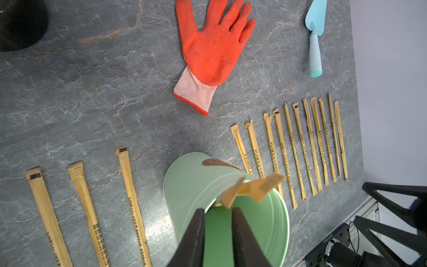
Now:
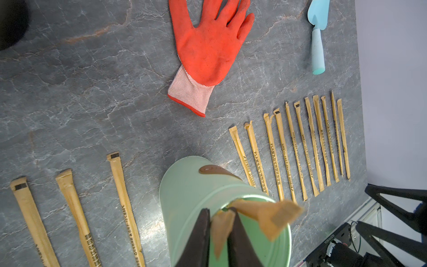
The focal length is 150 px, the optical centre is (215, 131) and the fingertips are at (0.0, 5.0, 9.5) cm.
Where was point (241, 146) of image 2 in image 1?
[242, 144]
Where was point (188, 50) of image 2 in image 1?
[192, 52]
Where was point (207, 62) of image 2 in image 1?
[211, 63]
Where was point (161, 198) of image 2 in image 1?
[165, 191]
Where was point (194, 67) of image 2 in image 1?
[199, 68]
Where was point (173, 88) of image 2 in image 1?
[179, 87]
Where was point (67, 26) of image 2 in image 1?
[82, 28]
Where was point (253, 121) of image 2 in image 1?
[254, 120]
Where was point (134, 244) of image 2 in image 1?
[139, 236]
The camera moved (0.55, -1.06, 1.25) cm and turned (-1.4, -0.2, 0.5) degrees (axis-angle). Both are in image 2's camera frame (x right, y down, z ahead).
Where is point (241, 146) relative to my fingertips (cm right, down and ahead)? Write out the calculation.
In image 1: (242, 144)
Lens distortion: small
Corrected for the turn = (242, 144) rotated by (1.4, 0.2, -0.5) degrees = (243, 140)
Shift in y = 140 - 146 = -6 px, too small to triangulate
Estimated depth ~ 29.3 cm
Right of the camera ~ 5.1 cm
Down from the camera ~ 2.6 cm
From the fingertips = (right, down, depth) - fingertips = (5.1, 2.6, 29.3) - (0.0, 5.0, 9.5) = (5.1, -2.4, 19.8) cm
Would the fingertips close on that exact spot? no
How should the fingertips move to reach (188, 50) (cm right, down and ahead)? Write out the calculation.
In image 1: (192, 52)
Lens distortion: small
Corrected for the turn = (192, 52) rotated by (1.4, 0.2, -0.5) degrees = (192, 48)
Shift in x = 192 - 188 = 4 px, too small to triangulate
Estimated depth ~ 23.6 cm
Right of the camera ~ -4.3 cm
Down from the camera ~ -12.0 cm
From the fingertips = (right, down, depth) - fingertips = (-4.3, -12.0, 23.6) - (0.0, 5.0, 9.5) = (-4.3, -17.0, 14.1) cm
Would the fingertips close on that exact spot? no
